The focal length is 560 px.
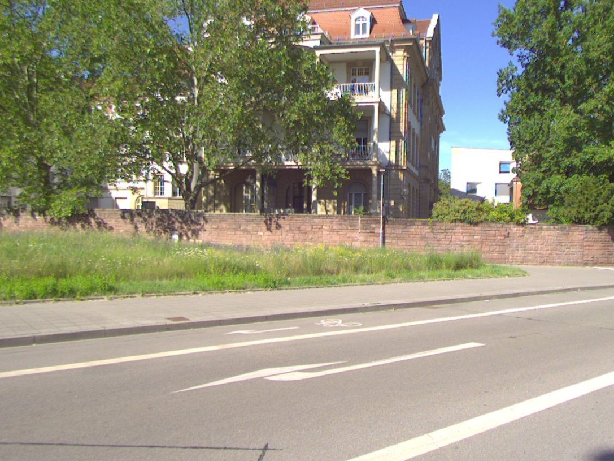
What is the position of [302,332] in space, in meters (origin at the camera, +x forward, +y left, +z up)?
(9.21, 0.06, -1.62)

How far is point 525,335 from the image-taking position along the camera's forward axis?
898 centimetres

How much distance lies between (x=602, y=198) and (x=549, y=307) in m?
22.1

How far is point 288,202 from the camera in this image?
4599cm

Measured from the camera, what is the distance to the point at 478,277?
19.3 meters

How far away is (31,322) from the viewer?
8.90 metres

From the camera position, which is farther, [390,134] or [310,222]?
[390,134]

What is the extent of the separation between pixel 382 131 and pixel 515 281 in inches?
1012

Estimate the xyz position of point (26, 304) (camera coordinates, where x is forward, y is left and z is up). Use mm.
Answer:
(10534, 5172, -1309)

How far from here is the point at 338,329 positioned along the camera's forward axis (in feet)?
31.1

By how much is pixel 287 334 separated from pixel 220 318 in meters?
1.56

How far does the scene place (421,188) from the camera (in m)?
52.5

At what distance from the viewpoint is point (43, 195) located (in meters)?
36.3

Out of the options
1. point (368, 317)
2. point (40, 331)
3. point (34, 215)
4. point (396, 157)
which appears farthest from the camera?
point (396, 157)

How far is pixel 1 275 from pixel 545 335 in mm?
10824

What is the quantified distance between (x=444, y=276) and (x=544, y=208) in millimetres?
52747

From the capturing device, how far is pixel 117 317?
961 centimetres

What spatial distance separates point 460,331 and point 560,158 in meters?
29.0

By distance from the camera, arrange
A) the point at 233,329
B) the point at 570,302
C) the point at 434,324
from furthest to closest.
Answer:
the point at 570,302 → the point at 434,324 → the point at 233,329

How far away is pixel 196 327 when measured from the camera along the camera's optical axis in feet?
31.3

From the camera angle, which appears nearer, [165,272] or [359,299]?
[359,299]

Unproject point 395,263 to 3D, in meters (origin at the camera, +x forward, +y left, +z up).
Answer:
(19.83, -3.17, -1.13)

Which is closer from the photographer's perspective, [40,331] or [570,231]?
[40,331]
